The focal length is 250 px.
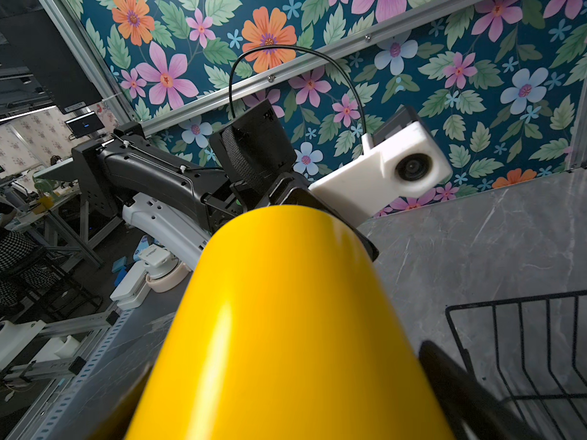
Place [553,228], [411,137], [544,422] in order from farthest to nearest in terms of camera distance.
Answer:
[553,228]
[544,422]
[411,137]

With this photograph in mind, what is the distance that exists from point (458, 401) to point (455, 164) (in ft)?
2.29

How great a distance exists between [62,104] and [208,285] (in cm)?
91.8

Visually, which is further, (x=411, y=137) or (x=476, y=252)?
(x=476, y=252)

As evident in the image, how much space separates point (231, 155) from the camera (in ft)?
0.70

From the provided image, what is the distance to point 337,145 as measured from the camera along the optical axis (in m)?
0.64

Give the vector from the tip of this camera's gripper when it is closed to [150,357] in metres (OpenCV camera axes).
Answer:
(-0.315, 0.235, 0.460)

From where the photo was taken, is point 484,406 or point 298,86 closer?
point 484,406

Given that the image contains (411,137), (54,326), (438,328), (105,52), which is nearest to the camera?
(411,137)

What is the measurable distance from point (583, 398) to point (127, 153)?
0.61 m

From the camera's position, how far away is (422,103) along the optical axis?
56.2 cm

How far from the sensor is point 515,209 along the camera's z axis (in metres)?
0.52

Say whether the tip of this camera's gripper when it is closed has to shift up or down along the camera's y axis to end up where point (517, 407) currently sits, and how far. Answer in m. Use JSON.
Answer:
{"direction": "down", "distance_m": 0.164}

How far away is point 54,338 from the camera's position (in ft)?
2.53

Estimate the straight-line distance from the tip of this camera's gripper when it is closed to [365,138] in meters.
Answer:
0.14

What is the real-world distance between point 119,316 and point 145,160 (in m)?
0.60

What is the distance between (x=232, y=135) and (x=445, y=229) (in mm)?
524

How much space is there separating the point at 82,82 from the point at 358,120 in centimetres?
75.9

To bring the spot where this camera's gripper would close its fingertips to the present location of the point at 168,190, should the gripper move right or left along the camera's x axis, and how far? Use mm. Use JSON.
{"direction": "left", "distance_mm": 156}

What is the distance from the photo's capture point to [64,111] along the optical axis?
69.4 cm

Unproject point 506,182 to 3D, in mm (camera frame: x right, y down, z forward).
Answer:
(564, -94, 641)

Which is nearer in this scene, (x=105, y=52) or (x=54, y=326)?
(x=105, y=52)

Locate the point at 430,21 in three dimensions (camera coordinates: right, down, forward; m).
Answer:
(0.261, -0.355, 0.454)

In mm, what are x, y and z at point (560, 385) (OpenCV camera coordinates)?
(320, 187, 294)

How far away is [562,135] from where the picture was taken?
566 millimetres

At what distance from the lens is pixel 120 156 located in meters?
0.32

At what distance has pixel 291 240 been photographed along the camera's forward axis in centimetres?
7.7
